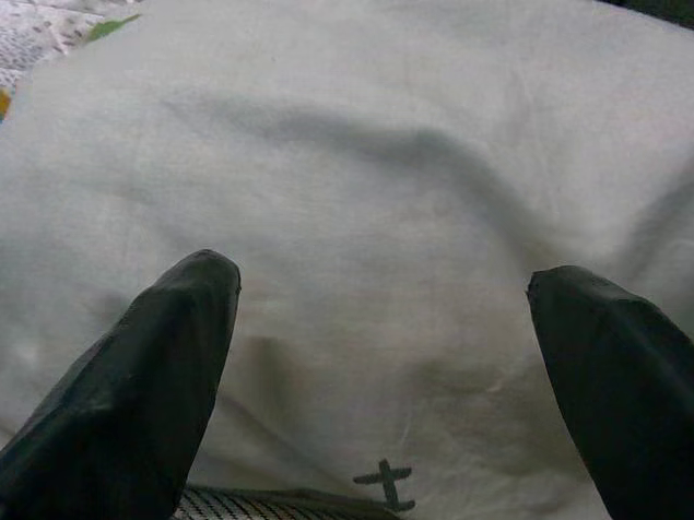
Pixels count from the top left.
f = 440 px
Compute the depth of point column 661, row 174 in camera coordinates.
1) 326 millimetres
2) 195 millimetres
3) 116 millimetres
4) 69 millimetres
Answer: 3
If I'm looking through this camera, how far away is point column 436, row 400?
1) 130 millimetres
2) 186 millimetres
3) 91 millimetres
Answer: 1
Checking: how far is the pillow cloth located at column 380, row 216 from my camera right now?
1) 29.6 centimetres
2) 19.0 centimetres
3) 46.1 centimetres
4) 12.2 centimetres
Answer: 4
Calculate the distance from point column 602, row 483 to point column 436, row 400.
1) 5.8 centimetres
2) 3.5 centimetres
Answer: 1
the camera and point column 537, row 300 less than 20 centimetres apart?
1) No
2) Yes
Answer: 2
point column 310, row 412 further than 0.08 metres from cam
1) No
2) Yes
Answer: 2
